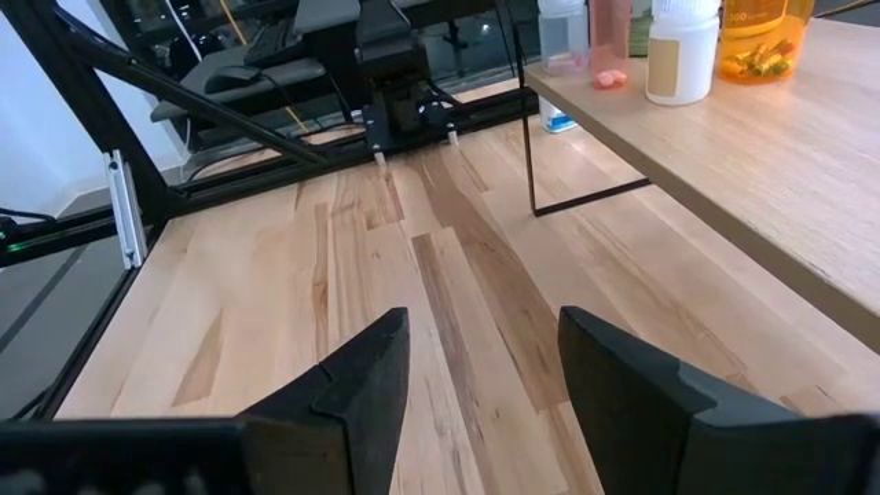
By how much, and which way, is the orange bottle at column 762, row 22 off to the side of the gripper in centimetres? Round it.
Right 16 cm.
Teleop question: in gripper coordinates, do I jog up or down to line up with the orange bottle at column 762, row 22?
Up.
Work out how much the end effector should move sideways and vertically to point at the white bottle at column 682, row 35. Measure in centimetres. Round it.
Right 11 cm, then up 8 cm.
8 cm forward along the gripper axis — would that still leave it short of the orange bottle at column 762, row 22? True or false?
True.
